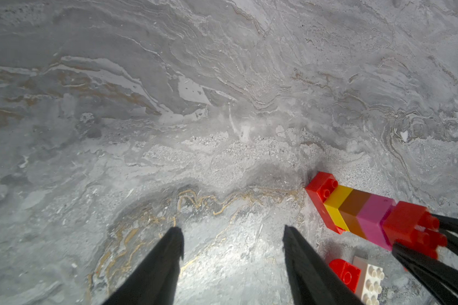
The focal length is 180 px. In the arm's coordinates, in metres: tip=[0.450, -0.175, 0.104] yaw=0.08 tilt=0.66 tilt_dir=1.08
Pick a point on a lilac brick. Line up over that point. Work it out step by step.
Lilac brick: pixel (373, 214)
Where the gripper would land: (198, 196)
Offset right in the picture ≈ 0.146 m
Offset up in the picture ≈ -0.014 m
Picture right, in the arm's axes = (cos(yaw), sin(yaw)) = (cos(0.08), sin(0.08)) = (0.997, 0.080)
Picture up, in the arm's axes = (-sin(yaw), cos(yaw)) = (-0.080, 0.997)
Move = offset right × picture right + offset up × picture up = 0.146 × (0.997, 0.080) + (-0.014) × (-0.080, 0.997) = (0.147, -0.002) m
Target = tip + move = (0.450, -0.175) + (0.147, -0.002) = (0.597, -0.177) m
Distance to move = √(0.147² + (-0.002)²) = 0.147 m
Lined up before moving (within 0.02 m)? 0.147 ≥ 0.02, so no
